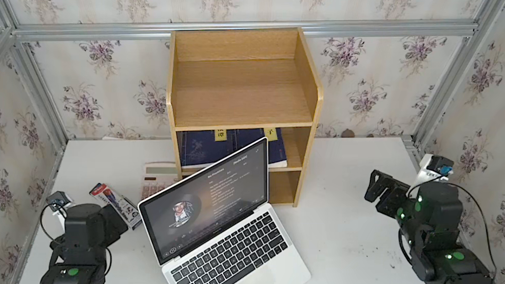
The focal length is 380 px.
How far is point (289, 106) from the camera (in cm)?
85.3
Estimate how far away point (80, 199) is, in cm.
107.5
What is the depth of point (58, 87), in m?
1.12
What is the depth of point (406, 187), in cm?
70.9
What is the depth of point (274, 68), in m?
0.95
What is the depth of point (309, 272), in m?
0.92
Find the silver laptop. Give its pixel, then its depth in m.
(215, 234), 0.864 m
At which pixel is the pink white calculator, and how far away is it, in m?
(156, 175), 1.098 m
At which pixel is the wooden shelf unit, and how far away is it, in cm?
(267, 80), 91.5 cm
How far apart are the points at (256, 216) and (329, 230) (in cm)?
22.2
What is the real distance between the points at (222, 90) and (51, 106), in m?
0.58
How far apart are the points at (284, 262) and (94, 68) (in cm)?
75.3
